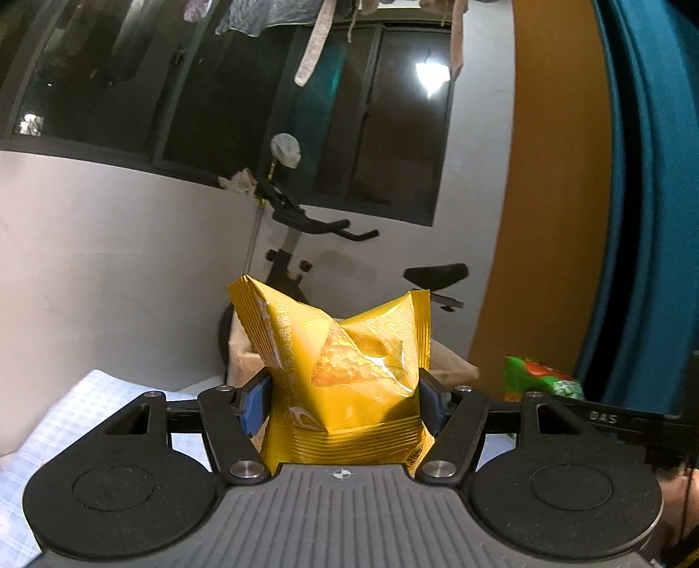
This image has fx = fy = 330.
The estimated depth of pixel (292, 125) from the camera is 180.5 centimetres.
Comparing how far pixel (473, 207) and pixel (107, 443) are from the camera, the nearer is pixel (107, 443).
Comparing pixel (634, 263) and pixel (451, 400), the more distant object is pixel (634, 263).
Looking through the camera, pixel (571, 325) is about 68.1 centimetres away.
